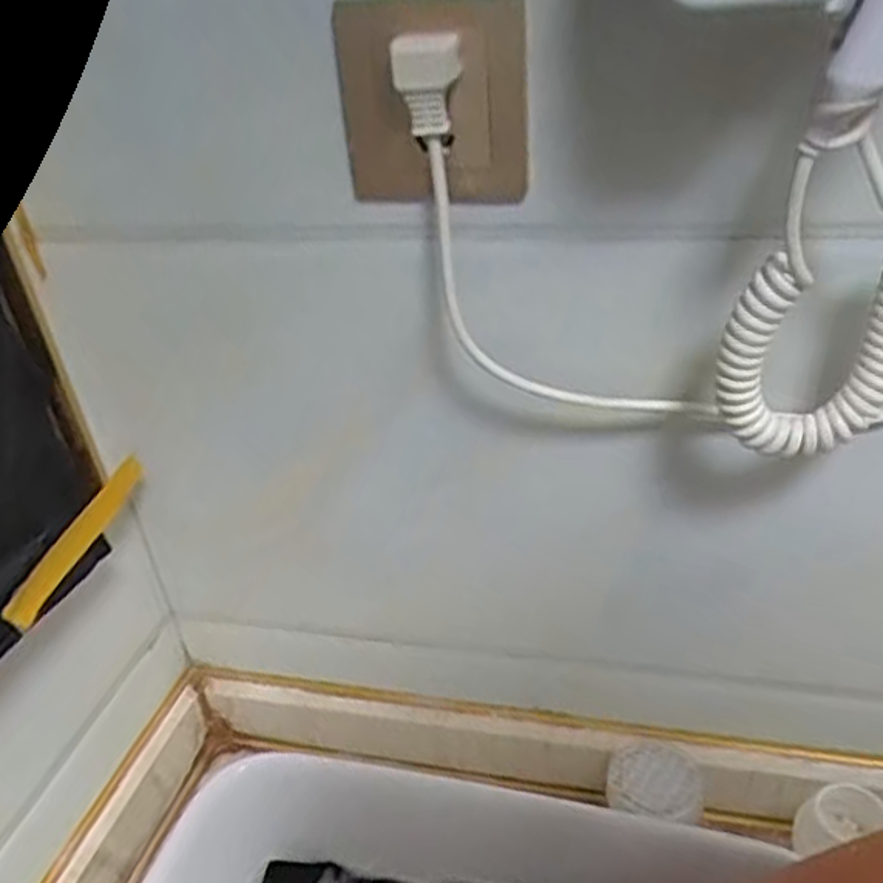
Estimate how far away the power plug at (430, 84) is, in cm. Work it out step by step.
Endpoints: (425, 32), (425, 138)
True span ≈ 4.6 cm
Span in the image = 138 - 32 = 106 px
Focal length ≈ 920 px
Depth = focal length * true span / span in the image = 920 * 4.6 / 106 = 39.9 cm
